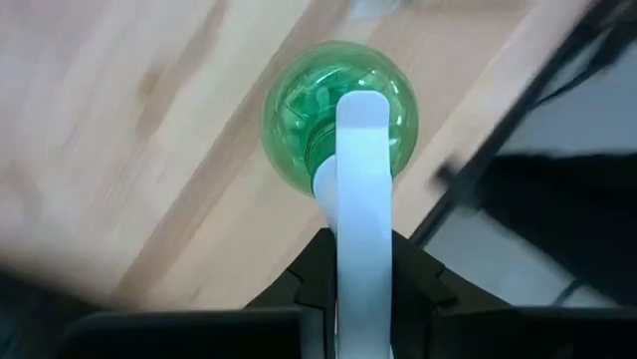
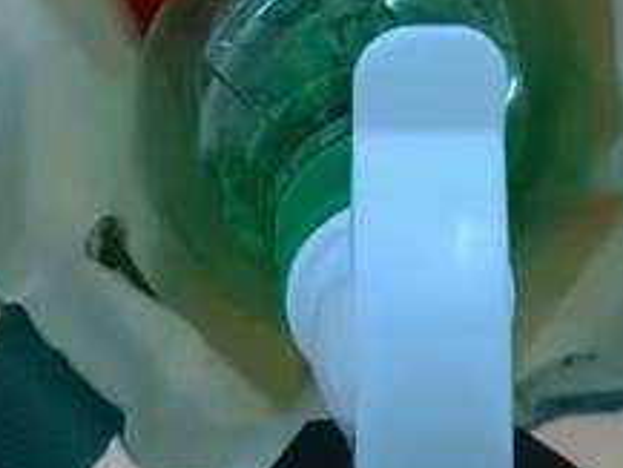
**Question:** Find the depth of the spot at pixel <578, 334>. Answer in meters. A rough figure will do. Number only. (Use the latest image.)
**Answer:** 0.14

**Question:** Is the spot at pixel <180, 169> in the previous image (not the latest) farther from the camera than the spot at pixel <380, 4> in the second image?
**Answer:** yep

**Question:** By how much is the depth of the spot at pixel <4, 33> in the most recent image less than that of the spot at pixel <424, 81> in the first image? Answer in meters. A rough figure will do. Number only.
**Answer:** 0.10

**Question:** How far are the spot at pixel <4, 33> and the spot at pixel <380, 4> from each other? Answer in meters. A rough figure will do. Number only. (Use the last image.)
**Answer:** 0.06

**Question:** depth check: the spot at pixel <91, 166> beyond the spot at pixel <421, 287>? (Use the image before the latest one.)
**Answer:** yep

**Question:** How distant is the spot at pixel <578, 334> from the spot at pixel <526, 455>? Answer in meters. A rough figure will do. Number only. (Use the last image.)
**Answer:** 0.06

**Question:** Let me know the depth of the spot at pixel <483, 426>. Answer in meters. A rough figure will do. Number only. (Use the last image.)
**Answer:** 0.08

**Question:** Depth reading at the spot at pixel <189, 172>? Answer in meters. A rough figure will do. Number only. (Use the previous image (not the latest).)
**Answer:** 0.23

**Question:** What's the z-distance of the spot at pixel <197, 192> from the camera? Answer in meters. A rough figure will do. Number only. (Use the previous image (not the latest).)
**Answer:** 0.23

